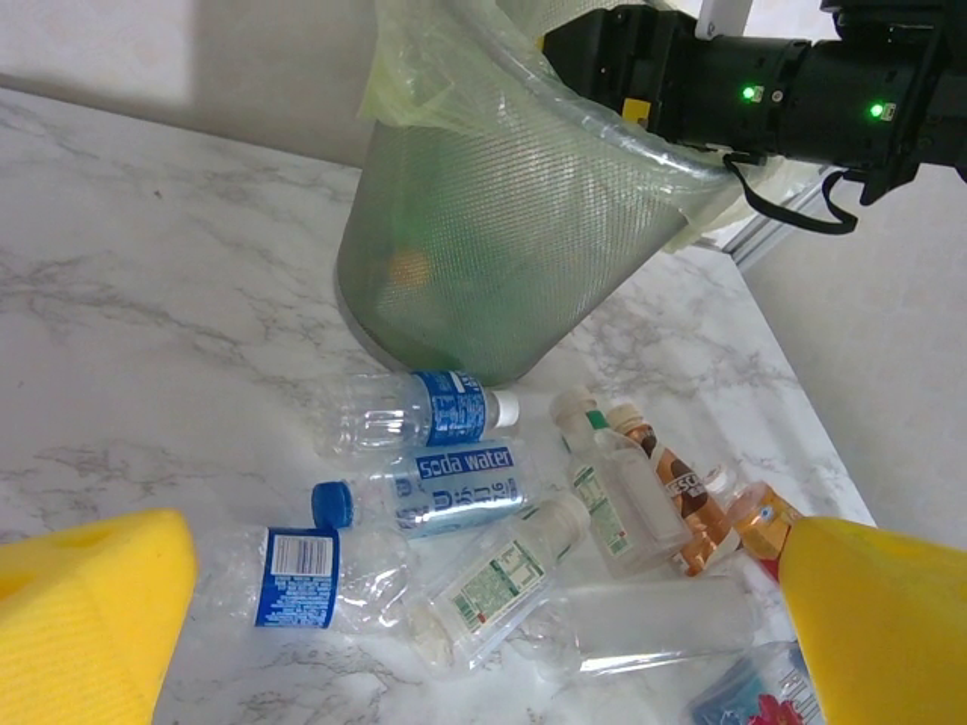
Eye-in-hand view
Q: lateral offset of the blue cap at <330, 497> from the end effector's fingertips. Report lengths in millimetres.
102 to the left
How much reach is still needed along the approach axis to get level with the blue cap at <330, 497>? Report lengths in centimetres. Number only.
22
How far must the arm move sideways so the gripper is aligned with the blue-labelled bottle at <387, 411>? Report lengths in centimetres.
7 to the left
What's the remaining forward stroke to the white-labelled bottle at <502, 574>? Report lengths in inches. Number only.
8
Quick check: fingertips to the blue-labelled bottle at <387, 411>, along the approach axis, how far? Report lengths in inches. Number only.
11
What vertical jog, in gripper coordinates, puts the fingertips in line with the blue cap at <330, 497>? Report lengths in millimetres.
192 down
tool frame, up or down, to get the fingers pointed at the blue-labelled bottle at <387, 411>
down
